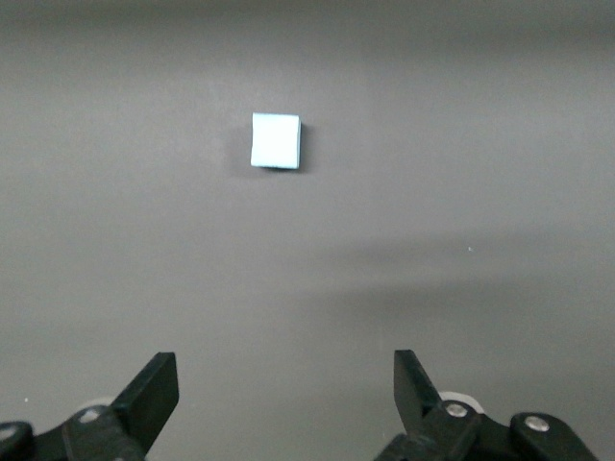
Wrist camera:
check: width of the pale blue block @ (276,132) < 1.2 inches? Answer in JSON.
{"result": false}
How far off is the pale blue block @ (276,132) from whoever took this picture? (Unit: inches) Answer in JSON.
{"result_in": 18.1}
